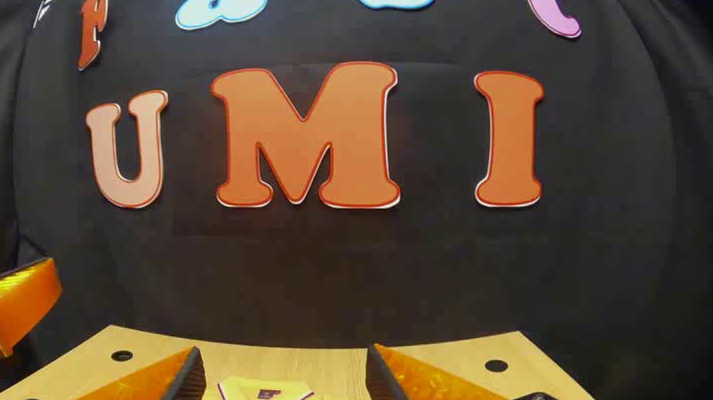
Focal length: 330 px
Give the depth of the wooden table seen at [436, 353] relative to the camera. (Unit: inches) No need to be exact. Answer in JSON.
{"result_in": 25}
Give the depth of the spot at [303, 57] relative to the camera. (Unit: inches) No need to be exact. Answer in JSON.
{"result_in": 22}
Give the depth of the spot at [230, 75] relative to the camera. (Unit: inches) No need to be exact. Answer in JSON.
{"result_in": 22}
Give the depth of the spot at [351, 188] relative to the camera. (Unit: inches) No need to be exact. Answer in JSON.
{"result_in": 24}
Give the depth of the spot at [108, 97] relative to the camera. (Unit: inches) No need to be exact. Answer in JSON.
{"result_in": 22}
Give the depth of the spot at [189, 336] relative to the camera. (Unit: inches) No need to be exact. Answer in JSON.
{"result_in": 26}
